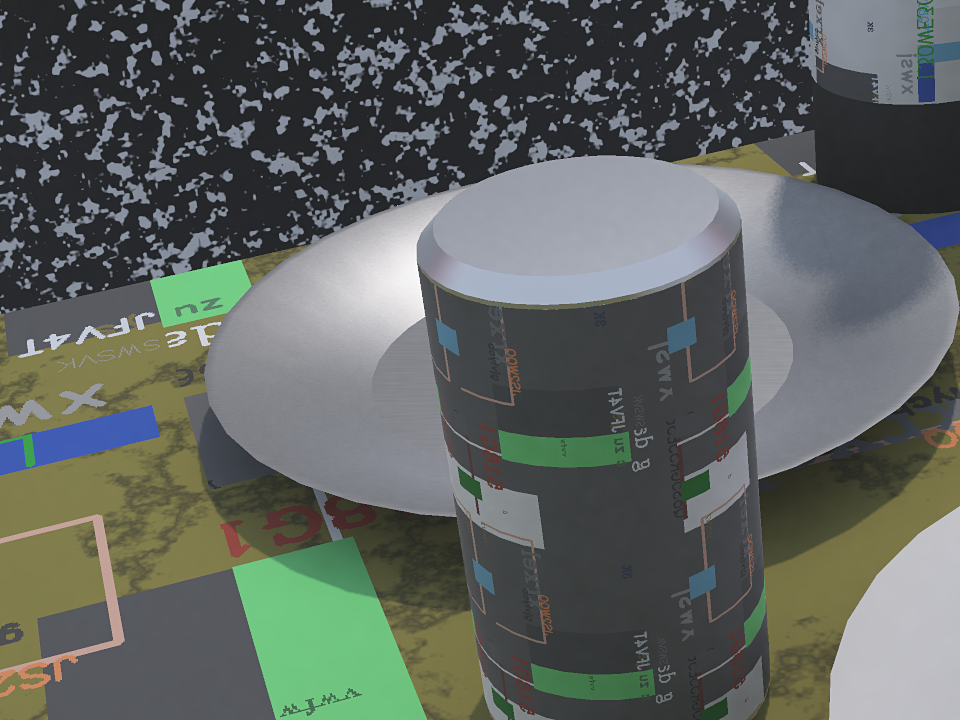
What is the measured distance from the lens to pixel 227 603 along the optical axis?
1.600ft

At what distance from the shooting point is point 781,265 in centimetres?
60.0

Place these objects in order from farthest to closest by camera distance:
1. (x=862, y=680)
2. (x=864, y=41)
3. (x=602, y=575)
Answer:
(x=864, y=41) > (x=862, y=680) > (x=602, y=575)

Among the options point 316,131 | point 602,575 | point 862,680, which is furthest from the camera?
point 316,131

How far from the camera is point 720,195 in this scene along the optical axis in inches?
14.91

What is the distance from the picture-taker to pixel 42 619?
0.492 m

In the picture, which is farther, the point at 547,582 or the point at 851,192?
the point at 851,192

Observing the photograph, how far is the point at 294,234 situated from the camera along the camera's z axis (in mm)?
984

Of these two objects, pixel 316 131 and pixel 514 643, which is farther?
pixel 316 131

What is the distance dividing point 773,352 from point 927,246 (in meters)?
0.060

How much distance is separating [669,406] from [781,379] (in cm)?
18.7

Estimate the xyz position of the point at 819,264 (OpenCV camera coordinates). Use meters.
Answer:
(0.107, -0.030, 0.592)

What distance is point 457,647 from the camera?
45.9cm

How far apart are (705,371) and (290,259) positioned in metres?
0.279

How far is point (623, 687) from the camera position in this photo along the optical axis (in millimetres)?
394

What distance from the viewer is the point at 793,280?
0.591 m

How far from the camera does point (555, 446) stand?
1.207 feet

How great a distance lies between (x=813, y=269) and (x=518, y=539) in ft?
0.781

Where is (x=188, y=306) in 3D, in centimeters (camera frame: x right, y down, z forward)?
(-10.1, -1.9, 65.0)

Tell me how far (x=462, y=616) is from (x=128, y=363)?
195 mm

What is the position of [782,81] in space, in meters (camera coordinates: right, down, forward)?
(0.165, -0.152, 1.022)

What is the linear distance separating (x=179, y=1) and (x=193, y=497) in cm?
44.0

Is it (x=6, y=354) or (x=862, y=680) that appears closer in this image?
(x=862, y=680)
